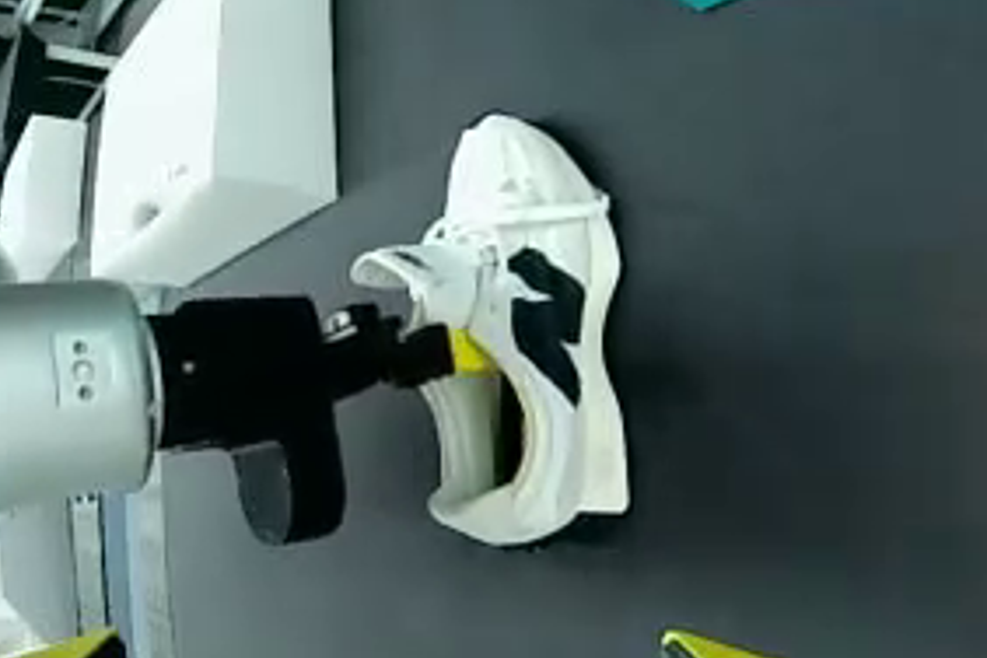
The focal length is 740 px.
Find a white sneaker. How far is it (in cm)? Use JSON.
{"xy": [519, 267], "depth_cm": 44.1}
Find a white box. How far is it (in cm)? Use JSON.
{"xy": [215, 155], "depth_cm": 62.2}
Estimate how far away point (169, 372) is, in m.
0.302
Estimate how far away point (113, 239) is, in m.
0.892
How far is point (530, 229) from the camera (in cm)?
44.3
